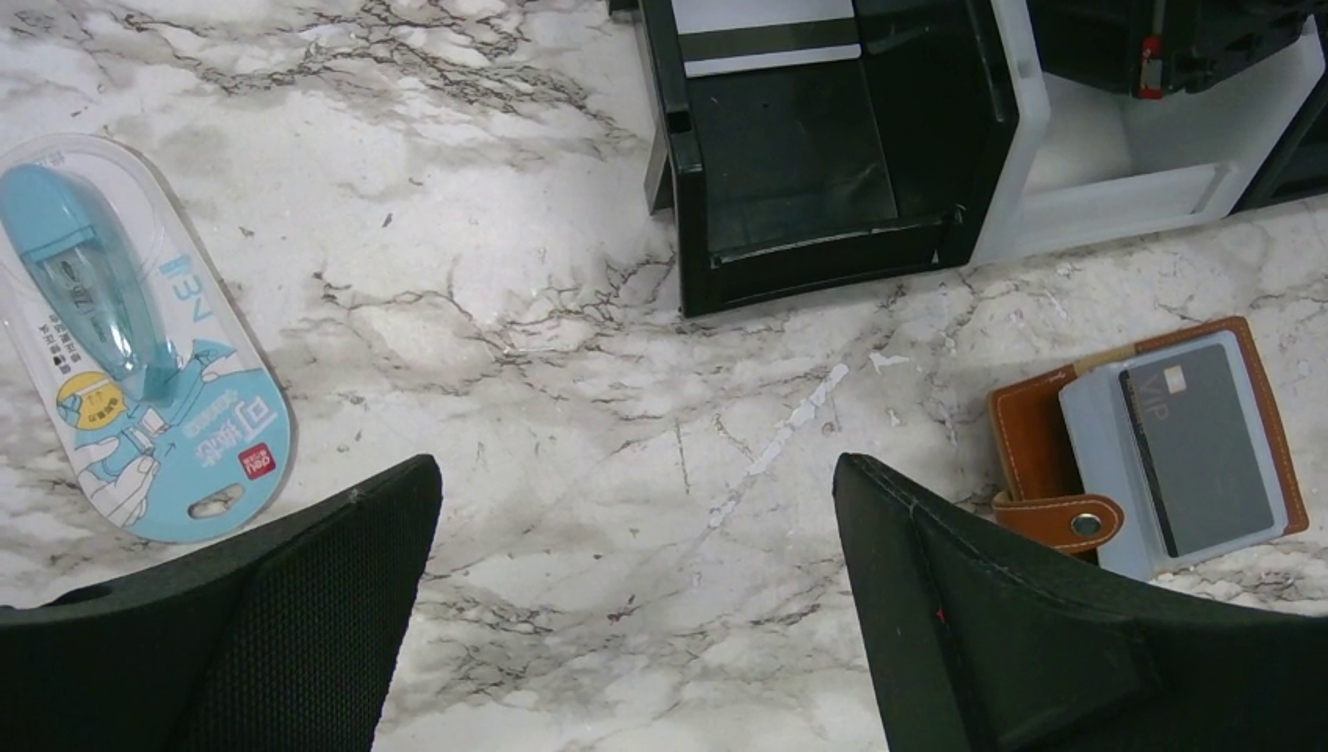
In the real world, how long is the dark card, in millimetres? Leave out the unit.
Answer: 85
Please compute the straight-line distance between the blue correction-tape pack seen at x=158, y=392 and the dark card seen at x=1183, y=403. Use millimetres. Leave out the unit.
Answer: 428
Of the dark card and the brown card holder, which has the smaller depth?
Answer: brown card holder
